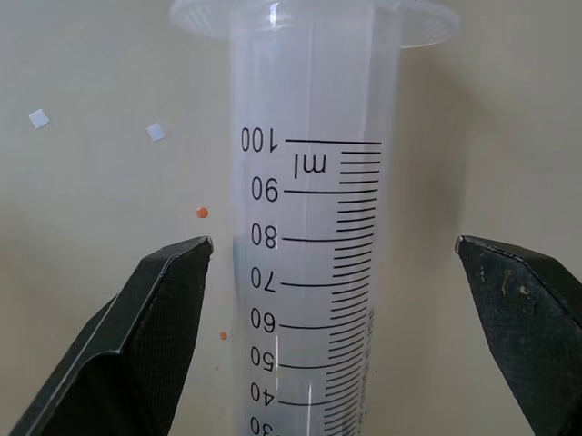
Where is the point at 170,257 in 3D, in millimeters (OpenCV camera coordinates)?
(-25, 9, 78)

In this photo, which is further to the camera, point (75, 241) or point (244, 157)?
point (75, 241)

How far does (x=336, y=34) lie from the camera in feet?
0.238

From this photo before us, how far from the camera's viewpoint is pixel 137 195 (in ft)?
0.404

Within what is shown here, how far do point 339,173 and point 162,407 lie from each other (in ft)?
0.190

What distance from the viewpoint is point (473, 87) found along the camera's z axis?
10.5 cm

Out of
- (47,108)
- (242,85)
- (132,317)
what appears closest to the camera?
(132,317)

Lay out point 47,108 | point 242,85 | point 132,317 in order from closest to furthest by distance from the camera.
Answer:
point 132,317 → point 242,85 → point 47,108

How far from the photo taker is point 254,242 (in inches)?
3.40

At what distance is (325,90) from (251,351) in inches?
2.62

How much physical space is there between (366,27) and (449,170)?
5.4 centimetres

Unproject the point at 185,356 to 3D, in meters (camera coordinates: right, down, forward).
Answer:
(-0.022, 0.031, 0.079)

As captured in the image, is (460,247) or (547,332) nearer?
(547,332)

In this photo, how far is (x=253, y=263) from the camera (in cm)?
8.8

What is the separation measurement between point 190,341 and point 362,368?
0.047m

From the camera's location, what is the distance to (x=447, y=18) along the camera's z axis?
0.294 feet

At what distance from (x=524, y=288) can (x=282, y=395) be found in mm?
60

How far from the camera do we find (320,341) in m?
0.085

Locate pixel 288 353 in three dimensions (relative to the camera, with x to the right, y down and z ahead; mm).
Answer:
(1, 33, 87)

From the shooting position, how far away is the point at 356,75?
7.5 centimetres

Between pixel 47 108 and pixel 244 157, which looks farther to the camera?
pixel 47 108

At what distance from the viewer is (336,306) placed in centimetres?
8.5

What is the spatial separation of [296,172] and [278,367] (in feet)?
0.159
